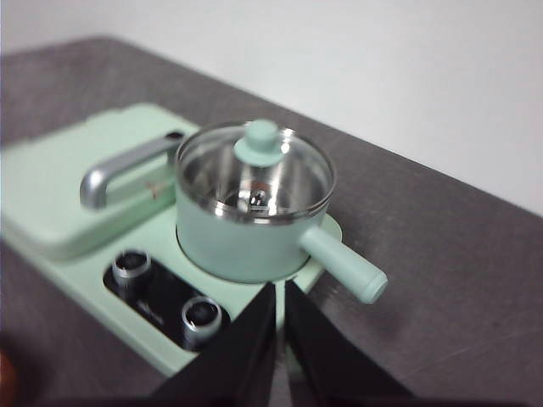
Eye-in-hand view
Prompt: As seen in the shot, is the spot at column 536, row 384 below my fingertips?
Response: Yes.

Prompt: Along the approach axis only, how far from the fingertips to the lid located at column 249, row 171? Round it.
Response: Approx. 10 in.

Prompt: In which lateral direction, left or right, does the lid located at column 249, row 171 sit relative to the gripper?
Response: Going by the photo, left.

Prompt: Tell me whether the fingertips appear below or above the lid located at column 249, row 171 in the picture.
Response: In the picture, the fingertips are below the lid located at column 249, row 171.

